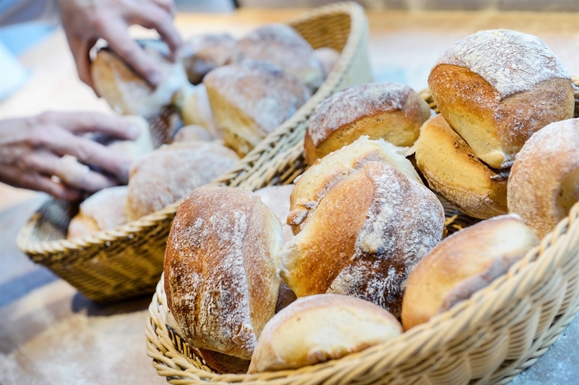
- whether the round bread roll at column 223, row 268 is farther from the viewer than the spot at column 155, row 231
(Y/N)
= N.
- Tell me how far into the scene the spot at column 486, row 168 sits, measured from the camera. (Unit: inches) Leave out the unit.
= 19.5
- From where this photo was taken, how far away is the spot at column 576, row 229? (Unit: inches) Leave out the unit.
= 15.5
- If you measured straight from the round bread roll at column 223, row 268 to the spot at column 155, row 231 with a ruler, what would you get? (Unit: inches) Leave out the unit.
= 6.6
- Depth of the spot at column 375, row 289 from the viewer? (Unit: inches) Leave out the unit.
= 17.8
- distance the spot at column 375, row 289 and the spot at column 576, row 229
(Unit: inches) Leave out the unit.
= 4.8
